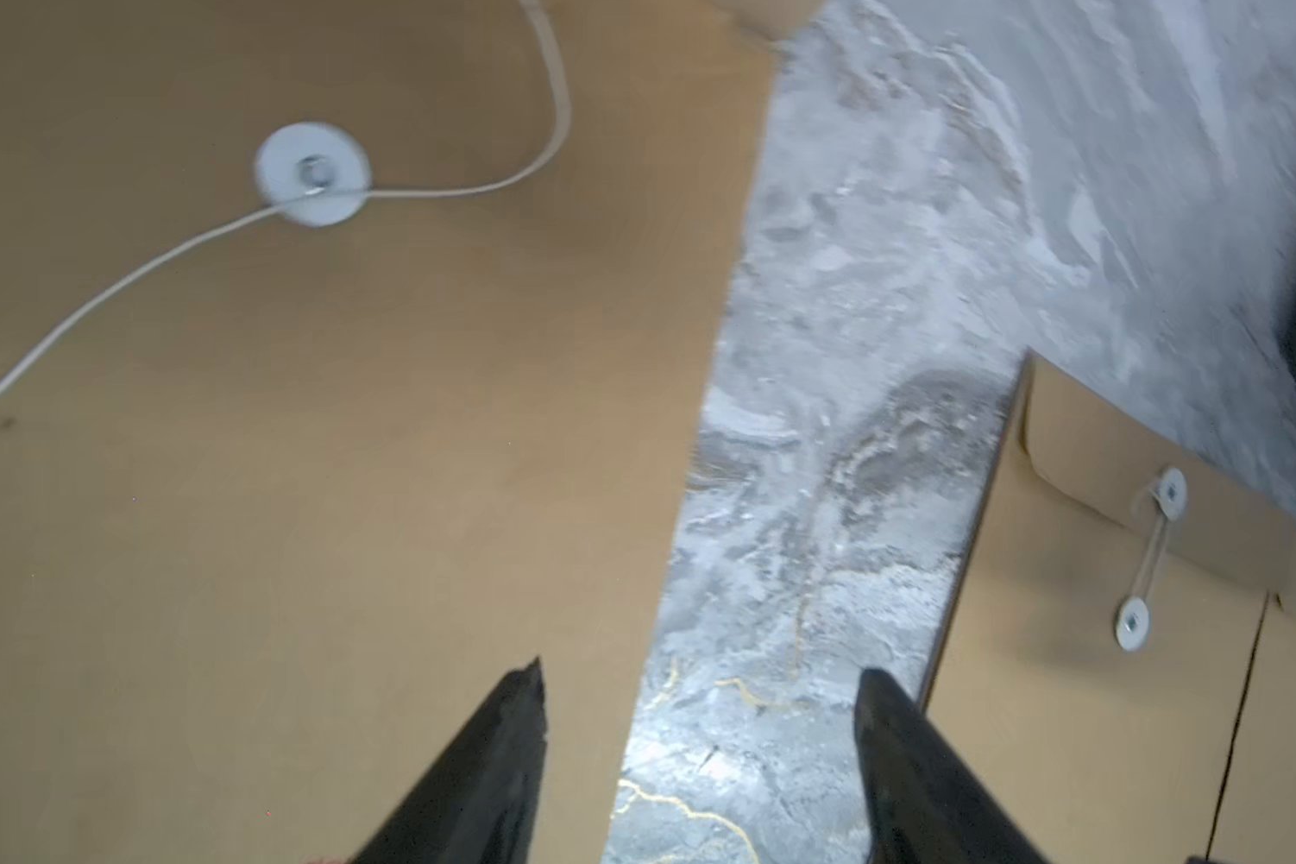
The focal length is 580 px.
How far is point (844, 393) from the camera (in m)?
0.221
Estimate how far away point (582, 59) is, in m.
0.176
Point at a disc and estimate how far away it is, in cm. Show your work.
Location: (312, 173)
Edges: (281, 211), (347, 133)
Apparent size = √((347 − 281)² + (211 − 133)²) = 102 px
Actual size ≈ 2.5 cm
Depth = focal length × actual size ÷ apparent size = 580 × 2.5 ÷ 102 = 14.2 cm
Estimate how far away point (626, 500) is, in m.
0.188
